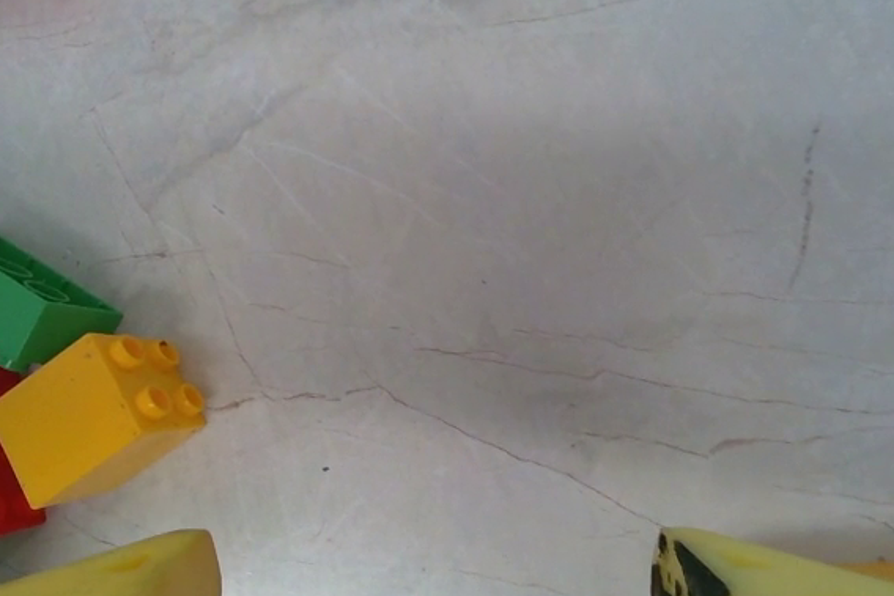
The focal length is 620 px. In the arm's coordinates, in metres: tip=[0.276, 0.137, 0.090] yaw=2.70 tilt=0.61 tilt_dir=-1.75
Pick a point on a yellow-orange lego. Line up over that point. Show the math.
Yellow-orange lego: pixel (82, 425)
Going straight down, the gripper lands at: (483, 492)
Error right in the image ≈ -0.101 m
Error up in the image ≈ 0.019 m
Image right, in the arm's axes = (cos(yaw), sin(yaw)) = (cos(2.70), sin(2.70)) = (-0.904, 0.427)
Image up, in the arm's axes = (-sin(yaw), cos(yaw)) = (-0.427, -0.904)
Move = error right × image right + error up × image up = -0.101 × (-0.904, 0.427) + 0.019 × (-0.427, -0.904) = (0.083, -0.060) m
Target = tip + move = (0.276, 0.137) + (0.083, -0.060) = (0.359, 0.077) m
Distance to move = √(0.083² + (-0.060)²) = 0.102 m
Lined up already (within 0.02 m)? 0.102 ≥ 0.02, so no
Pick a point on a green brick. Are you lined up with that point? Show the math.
Green brick: pixel (7, 302)
Going straight down, the gripper lands at: (483, 492)
Error right in the image ≈ -0.127 m
Error up in the image ≈ 0.053 m
Image right, in the arm's axes = (cos(yaw), sin(yaw)) = (cos(2.70), sin(2.70)) = (-0.904, 0.427)
Image up, in the arm's axes = (-sin(yaw), cos(yaw)) = (-0.427, -0.904)
Move = error right × image right + error up × image up = -0.127 × (-0.904, 0.427) + 0.053 × (-0.427, -0.904) = (0.092, -0.102) m
Target = tip + move = (0.276, 0.137) + (0.092, -0.102) = (0.368, 0.035) m
Distance to move = √(0.092² + (-0.102)²) = 0.137 m
Lined up (within 0.02 m)? 0.137 ≥ 0.02, so no
